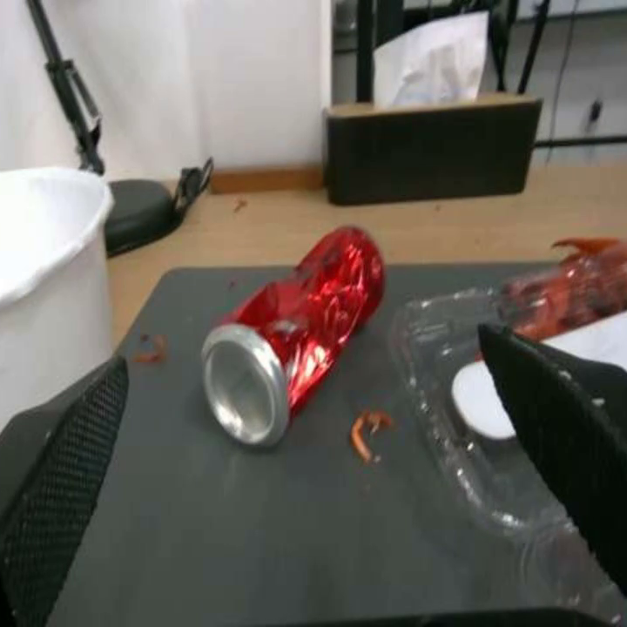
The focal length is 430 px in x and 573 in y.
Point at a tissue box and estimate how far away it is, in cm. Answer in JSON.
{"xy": [464, 149], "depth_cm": 50.4}
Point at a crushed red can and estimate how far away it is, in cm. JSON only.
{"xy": [270, 353], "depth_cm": 24.6}
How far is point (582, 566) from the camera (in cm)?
19.2
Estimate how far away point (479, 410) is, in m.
0.238
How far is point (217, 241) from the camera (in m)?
0.510
